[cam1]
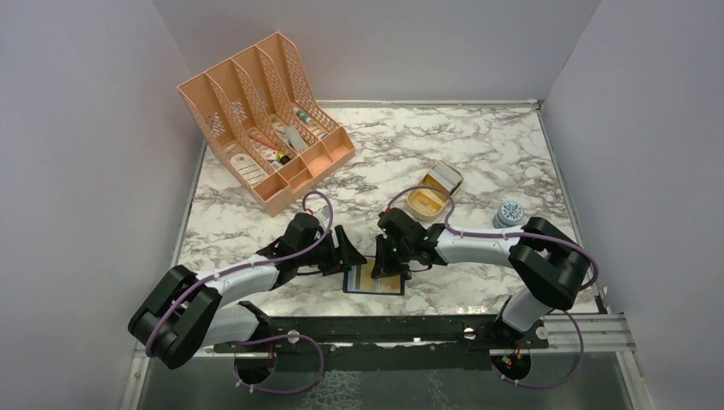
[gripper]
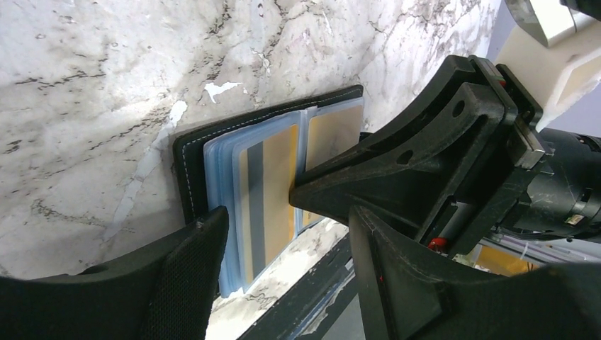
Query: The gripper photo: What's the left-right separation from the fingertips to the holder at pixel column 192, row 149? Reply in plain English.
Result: 0.040 m left, approximately.
